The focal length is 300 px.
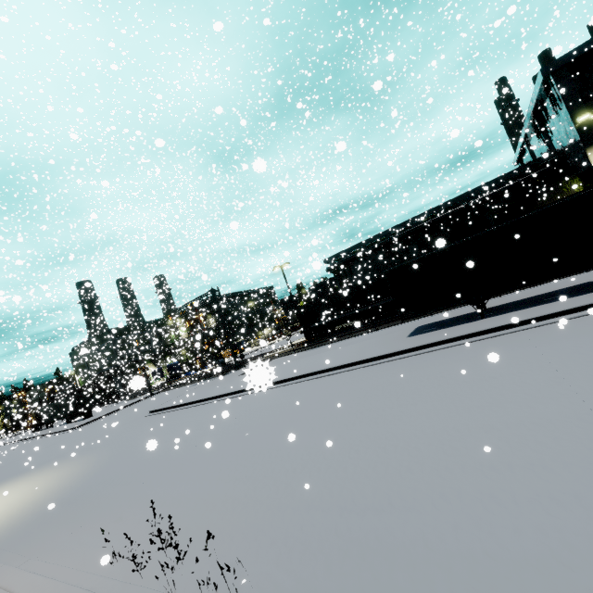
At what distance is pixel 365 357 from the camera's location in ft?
46.2

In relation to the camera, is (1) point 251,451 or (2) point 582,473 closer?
(2) point 582,473

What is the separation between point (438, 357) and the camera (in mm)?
10945

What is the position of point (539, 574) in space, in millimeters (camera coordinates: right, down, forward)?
(2318, 2654, 2826)

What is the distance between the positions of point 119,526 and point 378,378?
8570 millimetres

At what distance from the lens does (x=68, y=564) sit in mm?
5984

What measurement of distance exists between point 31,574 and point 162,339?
75087 mm

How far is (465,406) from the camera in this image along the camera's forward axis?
6.58 metres

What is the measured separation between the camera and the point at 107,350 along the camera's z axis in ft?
221

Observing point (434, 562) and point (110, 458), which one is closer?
point (434, 562)

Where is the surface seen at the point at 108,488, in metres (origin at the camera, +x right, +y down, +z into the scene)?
(-6.09, 6.24, 9.62)

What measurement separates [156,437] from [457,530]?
1454cm

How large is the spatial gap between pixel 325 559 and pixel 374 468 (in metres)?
1.96

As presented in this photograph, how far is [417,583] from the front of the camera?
3.15 m

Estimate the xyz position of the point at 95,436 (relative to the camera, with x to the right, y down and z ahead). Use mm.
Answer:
(-14789, 10349, 21859)

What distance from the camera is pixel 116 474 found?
10812mm

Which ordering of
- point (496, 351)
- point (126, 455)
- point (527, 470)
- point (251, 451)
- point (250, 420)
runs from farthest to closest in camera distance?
point (126, 455) → point (250, 420) → point (496, 351) → point (251, 451) → point (527, 470)

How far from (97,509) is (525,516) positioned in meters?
10.1

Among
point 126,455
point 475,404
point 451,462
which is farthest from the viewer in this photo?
point 126,455

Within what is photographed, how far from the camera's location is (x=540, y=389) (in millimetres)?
6152

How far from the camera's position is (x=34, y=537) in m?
7.89

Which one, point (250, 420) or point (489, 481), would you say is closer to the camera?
point (489, 481)

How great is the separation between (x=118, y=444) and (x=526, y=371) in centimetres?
1884
